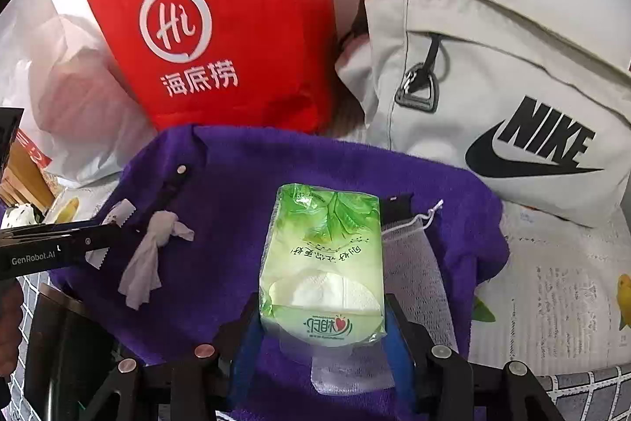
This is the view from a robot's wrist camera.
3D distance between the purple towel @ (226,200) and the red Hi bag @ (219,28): 0.16 m
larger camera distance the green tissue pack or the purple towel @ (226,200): The purple towel
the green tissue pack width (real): 0.05 m
